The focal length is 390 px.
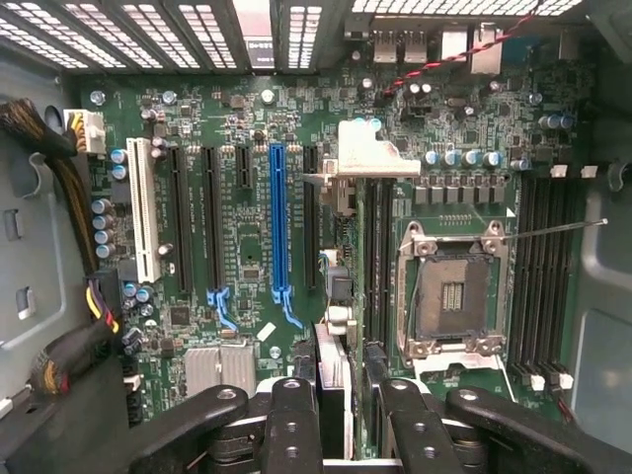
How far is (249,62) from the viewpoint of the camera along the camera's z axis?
214 millimetres

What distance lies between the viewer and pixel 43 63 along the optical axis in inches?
7.84

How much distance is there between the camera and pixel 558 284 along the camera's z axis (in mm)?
266

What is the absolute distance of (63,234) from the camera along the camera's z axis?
0.220 metres

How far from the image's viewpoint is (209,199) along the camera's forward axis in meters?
0.235

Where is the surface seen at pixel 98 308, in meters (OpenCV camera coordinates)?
(-0.118, 0.036, 0.210)

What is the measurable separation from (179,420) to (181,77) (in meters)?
0.204

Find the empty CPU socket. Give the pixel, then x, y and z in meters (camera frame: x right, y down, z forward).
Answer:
[448,296], at (0.091, 0.037, 0.264)

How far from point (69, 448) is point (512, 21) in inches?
12.21

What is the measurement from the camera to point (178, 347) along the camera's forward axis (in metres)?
0.256

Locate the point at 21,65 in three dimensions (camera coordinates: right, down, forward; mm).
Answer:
(-143, -86, 188)

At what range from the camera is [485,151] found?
0.251m

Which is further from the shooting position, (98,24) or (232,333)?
(232,333)

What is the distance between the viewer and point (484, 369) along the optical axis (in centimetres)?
27.6

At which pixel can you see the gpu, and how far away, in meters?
[335,360], 0.136 meters

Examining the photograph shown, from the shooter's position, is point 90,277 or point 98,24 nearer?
point 98,24

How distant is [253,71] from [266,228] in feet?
0.312

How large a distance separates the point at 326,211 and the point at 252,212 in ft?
0.154

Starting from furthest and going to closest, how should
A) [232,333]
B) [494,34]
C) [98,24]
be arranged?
[232,333] → [494,34] → [98,24]
